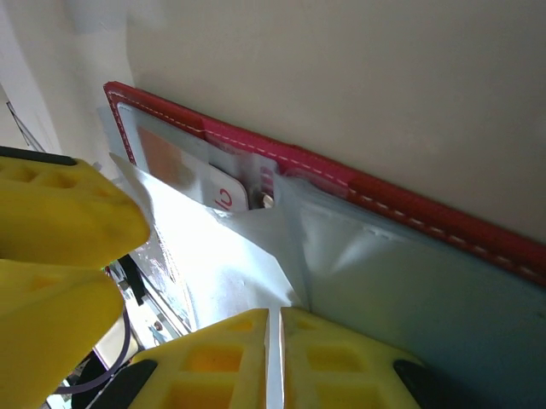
How much distance separates the camera from the surface at (138, 147)? Measure in mm. Just the number.
123
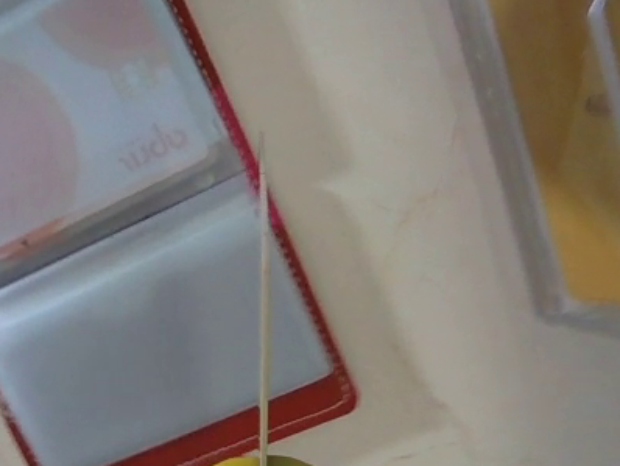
How much distance separates the camera from the surface at (206, 111)? Measure in mm. Just the number.
164
